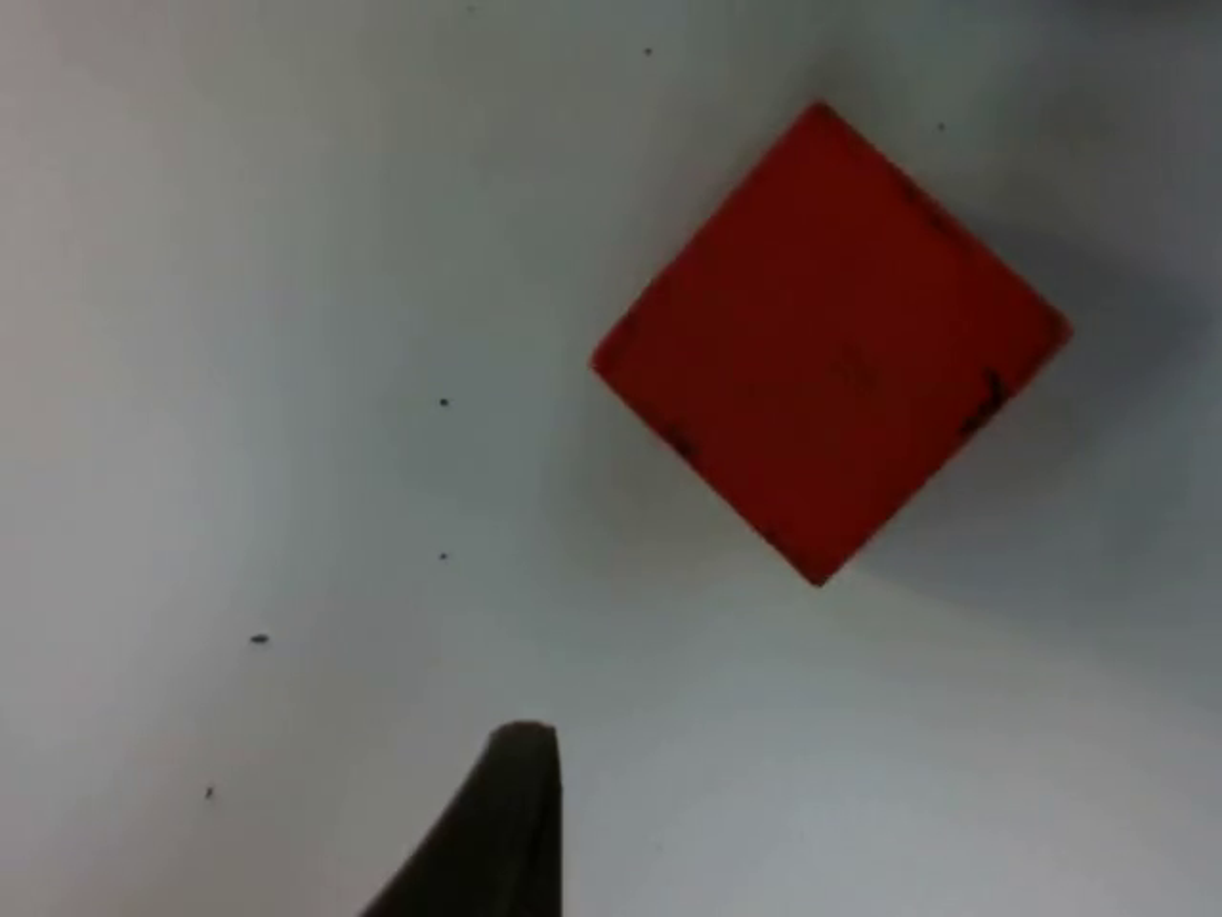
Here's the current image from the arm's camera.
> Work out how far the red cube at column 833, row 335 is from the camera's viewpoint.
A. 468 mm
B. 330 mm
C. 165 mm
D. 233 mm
C
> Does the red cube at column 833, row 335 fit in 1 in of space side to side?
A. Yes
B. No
B
